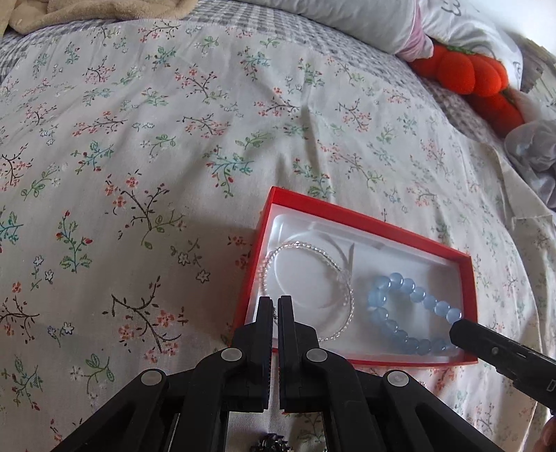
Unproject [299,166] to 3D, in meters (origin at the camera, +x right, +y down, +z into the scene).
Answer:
(0.019, -0.065, 0.238)

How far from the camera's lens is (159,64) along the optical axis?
0.27m

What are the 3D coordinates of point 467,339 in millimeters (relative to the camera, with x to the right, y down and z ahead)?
(122, 67, 121)

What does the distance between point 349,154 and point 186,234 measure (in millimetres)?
201

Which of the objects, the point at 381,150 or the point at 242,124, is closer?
the point at 242,124

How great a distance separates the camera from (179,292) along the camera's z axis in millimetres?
159

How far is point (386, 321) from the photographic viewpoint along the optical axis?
14.8 cm

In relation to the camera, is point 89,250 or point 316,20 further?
point 316,20

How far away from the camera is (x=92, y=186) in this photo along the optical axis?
169 mm

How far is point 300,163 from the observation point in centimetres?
24.1

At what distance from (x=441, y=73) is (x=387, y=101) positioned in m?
0.43

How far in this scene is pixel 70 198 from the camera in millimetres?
158

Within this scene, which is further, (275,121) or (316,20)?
(316,20)

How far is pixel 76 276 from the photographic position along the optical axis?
13.7 cm

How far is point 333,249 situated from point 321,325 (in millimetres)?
50

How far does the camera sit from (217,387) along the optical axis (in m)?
0.06

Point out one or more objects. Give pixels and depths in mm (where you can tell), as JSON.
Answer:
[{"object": "clear bead bracelet", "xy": [305, 288]}, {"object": "blue bead bracelet", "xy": [410, 312]}, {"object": "red box", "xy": [365, 220], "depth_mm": 164}]

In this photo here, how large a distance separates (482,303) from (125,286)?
1.220 feet
